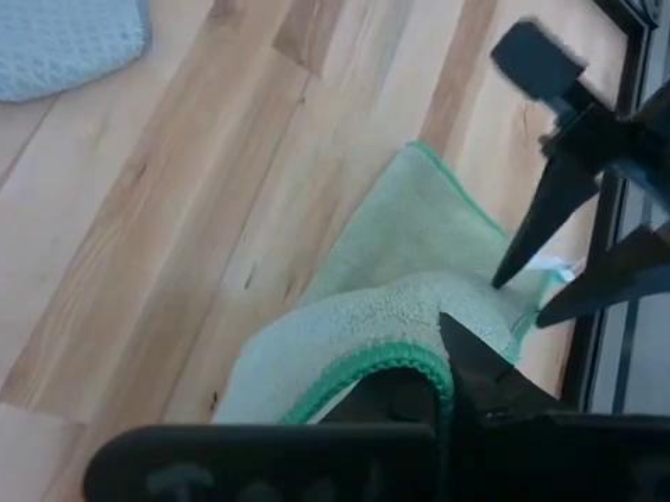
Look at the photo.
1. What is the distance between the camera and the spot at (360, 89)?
34.7cm
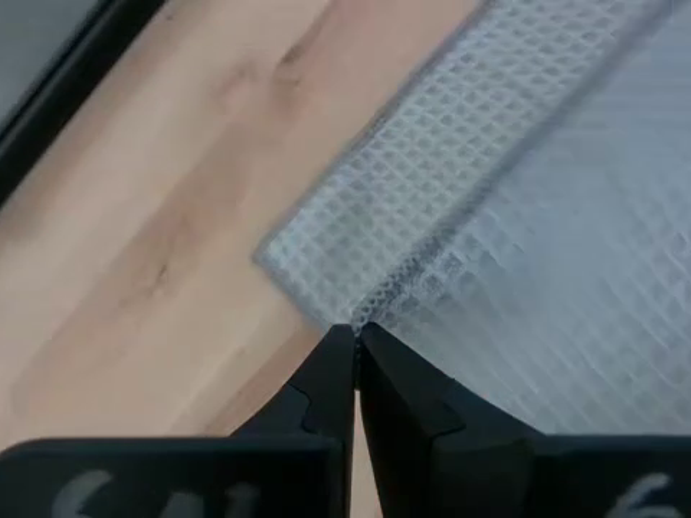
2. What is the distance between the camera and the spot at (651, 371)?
16.3cm
